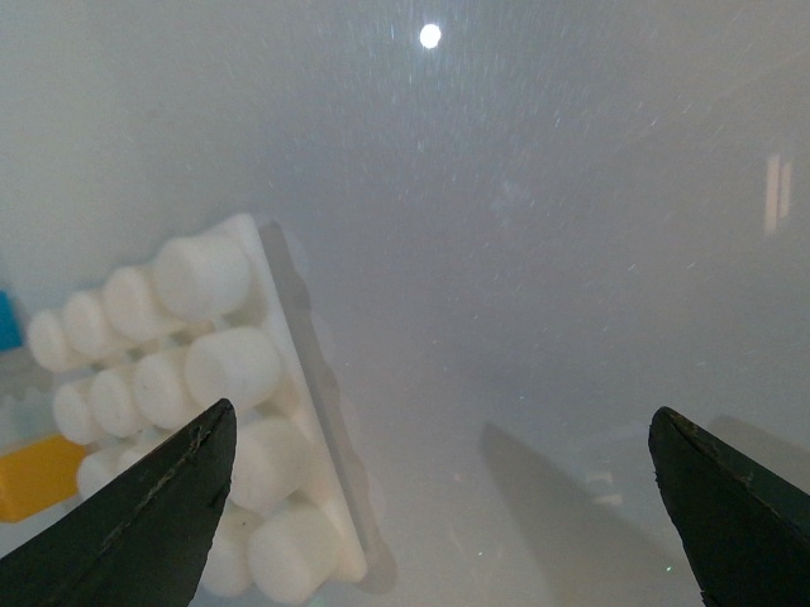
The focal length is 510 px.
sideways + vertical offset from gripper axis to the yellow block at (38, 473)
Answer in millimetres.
172mm left / 105mm down.
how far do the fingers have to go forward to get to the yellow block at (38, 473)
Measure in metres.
~0.080m.
